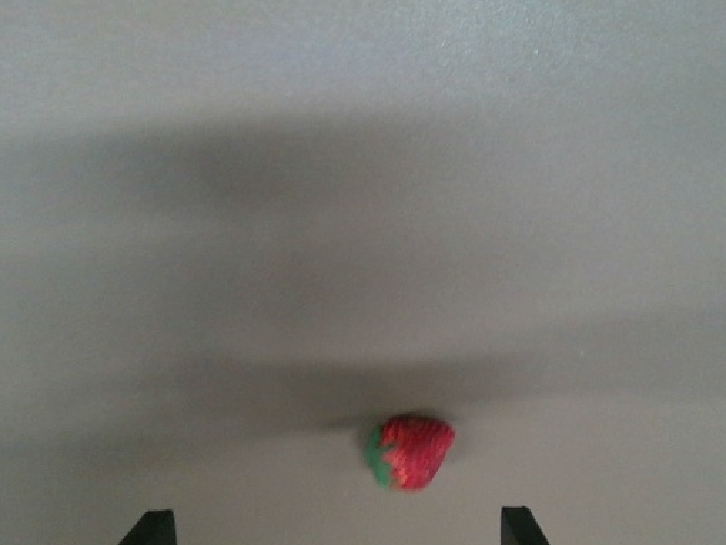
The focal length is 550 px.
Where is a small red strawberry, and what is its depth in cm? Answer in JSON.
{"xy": [405, 451], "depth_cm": 23.7}
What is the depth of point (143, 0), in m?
0.181
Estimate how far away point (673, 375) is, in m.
0.239
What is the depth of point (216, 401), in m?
0.248
